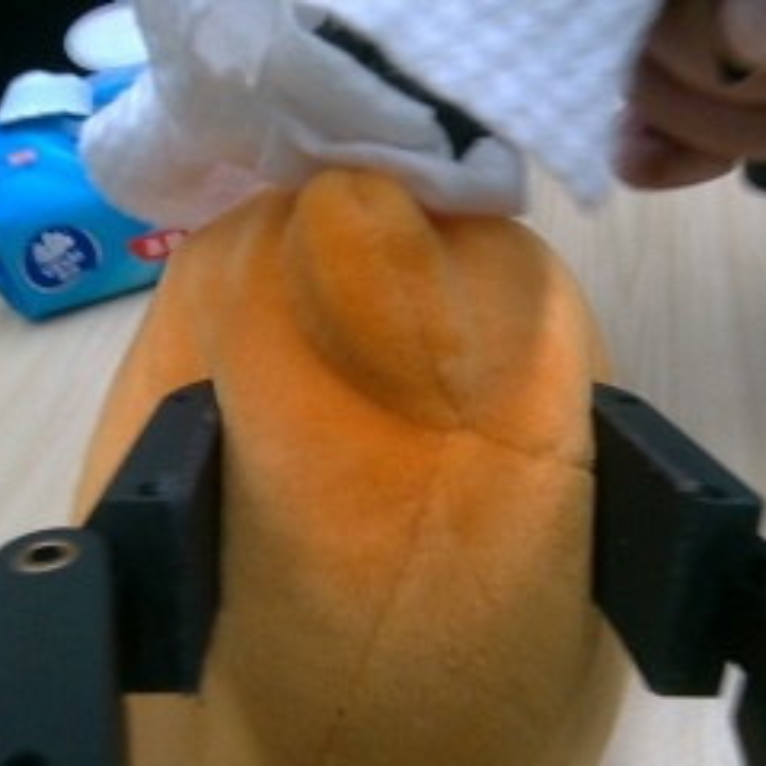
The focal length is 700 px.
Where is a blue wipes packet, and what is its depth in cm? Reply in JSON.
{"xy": [65, 250], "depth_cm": 31.0}
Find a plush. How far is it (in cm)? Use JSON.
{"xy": [384, 327], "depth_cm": 7.9}
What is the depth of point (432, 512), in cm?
7.8
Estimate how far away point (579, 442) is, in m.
0.09
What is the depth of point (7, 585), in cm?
6.0
